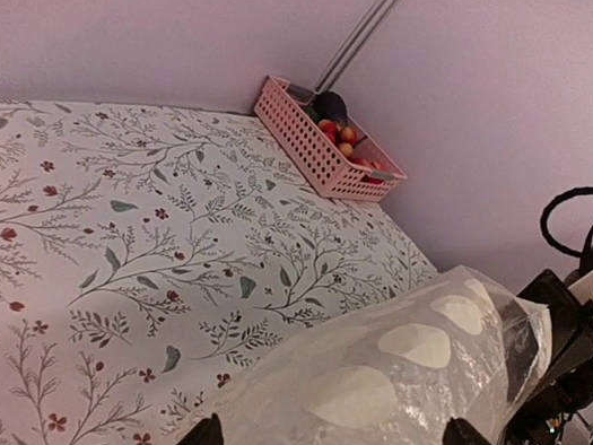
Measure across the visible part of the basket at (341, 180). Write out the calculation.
Real size: about 32.9 cm
Opposite edges: (265, 82), (377, 200)
Apparent size = sqrt((377 - 265)^2 + (200 - 82)^2) = 163 px
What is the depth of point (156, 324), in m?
0.301
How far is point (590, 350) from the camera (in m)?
0.219
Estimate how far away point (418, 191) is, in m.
0.801
